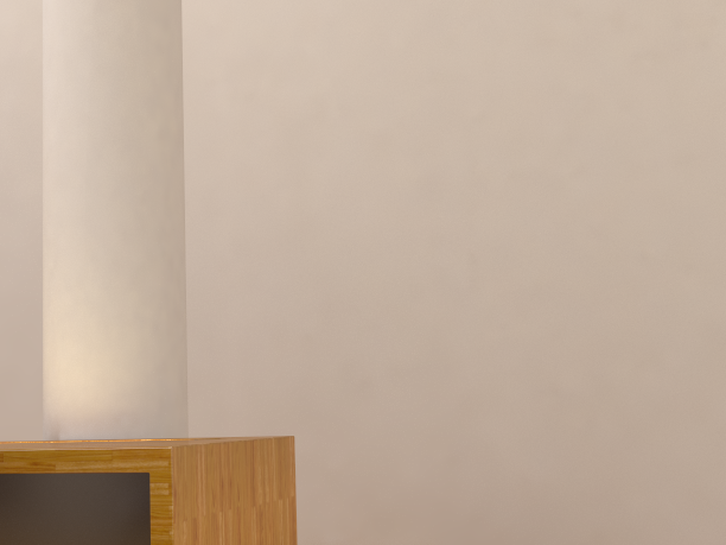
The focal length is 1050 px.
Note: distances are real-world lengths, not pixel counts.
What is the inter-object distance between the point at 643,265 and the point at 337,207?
130 cm

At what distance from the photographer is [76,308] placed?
2.93m

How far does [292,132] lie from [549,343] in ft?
4.80

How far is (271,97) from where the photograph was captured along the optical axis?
4.76m

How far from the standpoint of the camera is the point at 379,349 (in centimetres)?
450

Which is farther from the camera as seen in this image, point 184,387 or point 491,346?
point 491,346

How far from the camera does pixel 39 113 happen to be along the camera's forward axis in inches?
199

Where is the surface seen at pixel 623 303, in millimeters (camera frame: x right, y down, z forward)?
(1034, 125, 4277)

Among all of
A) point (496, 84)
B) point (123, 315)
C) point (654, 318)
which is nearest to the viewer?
point (123, 315)

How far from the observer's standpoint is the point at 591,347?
4.29m

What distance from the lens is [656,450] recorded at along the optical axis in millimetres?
4178

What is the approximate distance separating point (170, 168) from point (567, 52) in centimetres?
205

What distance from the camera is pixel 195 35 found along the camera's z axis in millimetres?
4894

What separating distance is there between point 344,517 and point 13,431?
5.47 feet

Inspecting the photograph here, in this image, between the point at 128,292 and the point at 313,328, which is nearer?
the point at 128,292

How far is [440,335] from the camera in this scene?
4441 millimetres

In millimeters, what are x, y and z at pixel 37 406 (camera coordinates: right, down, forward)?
(-1541, 634, 4871)

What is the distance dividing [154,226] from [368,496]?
1.88 m

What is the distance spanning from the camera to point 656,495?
4159 millimetres

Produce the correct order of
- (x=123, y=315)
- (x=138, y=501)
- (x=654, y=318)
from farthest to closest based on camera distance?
(x=654, y=318) > (x=123, y=315) > (x=138, y=501)

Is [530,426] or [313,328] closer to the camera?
[530,426]

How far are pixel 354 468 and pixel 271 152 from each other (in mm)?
1446

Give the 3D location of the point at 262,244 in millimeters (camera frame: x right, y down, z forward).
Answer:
(-449, -127, 4688)
